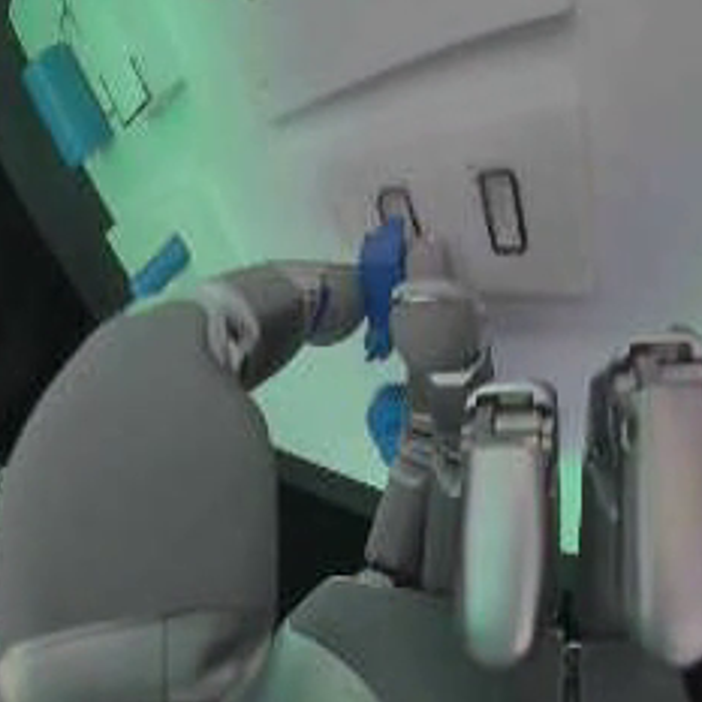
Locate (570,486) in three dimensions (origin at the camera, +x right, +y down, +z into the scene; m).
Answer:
(0.109, 0.054, 0.182)

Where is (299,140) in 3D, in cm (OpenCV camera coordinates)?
(-2.0, -6.5, 14.9)

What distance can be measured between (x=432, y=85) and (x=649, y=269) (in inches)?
3.11

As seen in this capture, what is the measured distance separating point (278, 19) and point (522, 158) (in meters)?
0.085

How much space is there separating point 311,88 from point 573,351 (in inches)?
4.69

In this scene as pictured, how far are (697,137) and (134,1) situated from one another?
0.671ft

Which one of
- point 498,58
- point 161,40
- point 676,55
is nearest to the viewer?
point 676,55

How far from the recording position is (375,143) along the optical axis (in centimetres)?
13.1

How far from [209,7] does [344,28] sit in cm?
6.1

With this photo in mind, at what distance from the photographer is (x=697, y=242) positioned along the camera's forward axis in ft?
0.293

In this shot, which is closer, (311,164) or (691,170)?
(691,170)

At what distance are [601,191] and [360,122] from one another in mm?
78

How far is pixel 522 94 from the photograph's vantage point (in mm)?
96

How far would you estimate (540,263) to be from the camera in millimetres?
122

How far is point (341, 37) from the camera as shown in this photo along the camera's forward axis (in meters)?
0.109

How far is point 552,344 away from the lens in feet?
0.468

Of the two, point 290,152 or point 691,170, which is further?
point 290,152

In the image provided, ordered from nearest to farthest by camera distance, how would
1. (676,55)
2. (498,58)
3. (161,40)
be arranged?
(676,55) → (498,58) → (161,40)

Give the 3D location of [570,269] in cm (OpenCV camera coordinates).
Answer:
(7.0, -2.1, 11.8)

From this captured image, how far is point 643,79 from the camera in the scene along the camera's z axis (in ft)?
0.251

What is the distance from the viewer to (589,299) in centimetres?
12.2

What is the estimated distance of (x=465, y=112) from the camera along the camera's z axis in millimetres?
108

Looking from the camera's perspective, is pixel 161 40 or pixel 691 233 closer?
pixel 691 233
